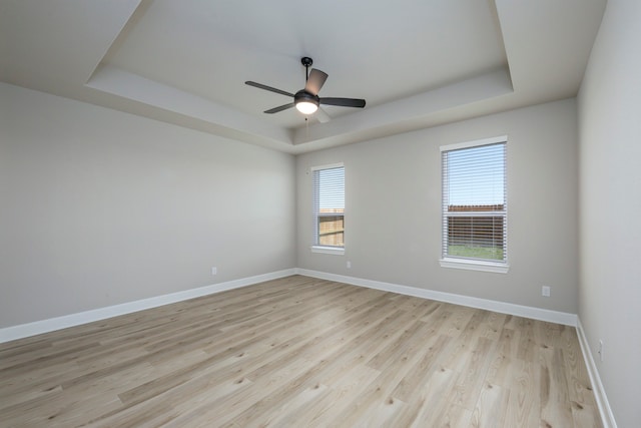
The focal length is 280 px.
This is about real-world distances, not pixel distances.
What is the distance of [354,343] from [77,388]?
228 centimetres

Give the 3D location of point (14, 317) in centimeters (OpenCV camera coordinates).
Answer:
(-323, 109, 295)

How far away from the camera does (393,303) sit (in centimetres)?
407

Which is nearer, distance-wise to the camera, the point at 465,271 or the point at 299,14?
the point at 299,14

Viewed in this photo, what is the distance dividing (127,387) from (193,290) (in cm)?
237

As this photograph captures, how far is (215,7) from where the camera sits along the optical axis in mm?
2273

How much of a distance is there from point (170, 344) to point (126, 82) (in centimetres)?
298

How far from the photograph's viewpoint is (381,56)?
296cm

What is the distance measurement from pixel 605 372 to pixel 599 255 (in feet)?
2.60

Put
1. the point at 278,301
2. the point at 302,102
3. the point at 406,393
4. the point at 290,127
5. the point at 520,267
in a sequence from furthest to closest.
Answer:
1. the point at 290,127
2. the point at 278,301
3. the point at 520,267
4. the point at 302,102
5. the point at 406,393

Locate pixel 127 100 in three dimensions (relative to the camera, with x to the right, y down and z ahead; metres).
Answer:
(-2.30, -1.35, 3.33)

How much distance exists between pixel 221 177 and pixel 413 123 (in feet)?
10.6

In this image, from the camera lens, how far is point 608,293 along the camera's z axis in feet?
5.90

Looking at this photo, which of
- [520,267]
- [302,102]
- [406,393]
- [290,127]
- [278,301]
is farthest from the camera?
[290,127]

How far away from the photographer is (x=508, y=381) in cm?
214

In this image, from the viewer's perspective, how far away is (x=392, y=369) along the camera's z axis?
233cm

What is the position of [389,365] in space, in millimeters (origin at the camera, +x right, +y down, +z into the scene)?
(588, 1296, 2393)

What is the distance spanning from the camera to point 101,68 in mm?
3084

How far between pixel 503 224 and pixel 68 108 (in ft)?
18.4

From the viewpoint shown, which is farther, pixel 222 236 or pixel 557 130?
pixel 222 236

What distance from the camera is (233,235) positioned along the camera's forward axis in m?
4.98

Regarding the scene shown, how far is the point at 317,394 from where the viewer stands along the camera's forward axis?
6.57ft

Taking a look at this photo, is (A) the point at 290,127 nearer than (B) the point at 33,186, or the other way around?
(B) the point at 33,186
